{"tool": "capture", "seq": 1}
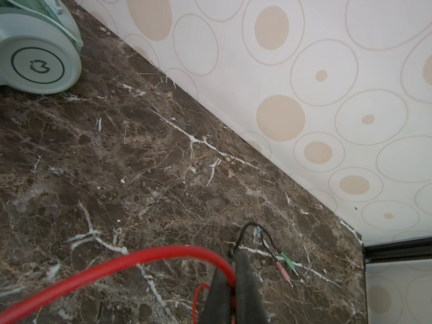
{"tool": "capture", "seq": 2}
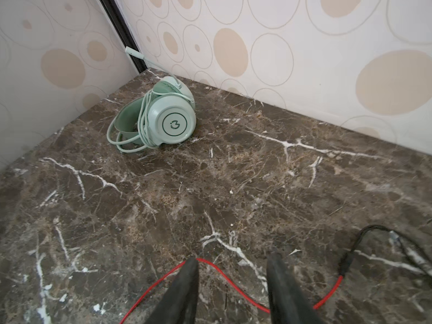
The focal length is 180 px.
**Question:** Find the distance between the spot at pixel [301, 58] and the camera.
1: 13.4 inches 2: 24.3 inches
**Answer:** 1

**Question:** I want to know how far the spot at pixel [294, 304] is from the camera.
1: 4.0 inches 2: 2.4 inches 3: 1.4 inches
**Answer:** 2

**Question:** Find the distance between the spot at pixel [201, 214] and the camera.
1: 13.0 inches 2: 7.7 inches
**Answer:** 1

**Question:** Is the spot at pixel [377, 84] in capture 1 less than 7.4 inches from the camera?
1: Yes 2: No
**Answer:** 2

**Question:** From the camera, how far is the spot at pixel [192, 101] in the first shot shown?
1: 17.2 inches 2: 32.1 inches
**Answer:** 1

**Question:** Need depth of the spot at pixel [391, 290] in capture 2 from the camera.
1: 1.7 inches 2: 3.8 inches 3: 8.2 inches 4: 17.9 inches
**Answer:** 3

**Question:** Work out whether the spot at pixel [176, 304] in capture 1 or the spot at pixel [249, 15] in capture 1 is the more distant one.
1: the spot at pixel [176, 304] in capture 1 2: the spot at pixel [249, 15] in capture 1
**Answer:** 2

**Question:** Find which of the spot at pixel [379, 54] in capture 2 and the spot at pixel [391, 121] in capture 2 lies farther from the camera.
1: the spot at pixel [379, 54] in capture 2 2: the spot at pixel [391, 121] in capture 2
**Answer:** 2

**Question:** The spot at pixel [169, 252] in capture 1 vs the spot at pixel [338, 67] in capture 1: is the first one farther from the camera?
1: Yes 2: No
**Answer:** 2

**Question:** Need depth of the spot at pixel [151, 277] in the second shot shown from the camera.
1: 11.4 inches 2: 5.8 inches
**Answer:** 1

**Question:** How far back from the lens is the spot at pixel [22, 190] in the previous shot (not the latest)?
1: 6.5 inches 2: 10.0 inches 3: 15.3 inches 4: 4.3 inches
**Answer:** 2

